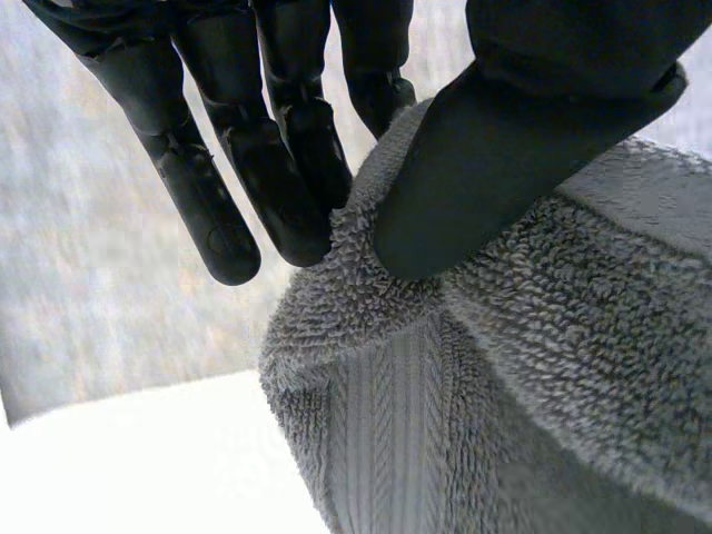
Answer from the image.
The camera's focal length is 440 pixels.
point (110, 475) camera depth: 41 cm.
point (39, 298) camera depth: 58 cm.
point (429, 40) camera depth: 66 cm.
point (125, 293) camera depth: 61 cm.
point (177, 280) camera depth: 62 cm.
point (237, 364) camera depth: 65 cm.
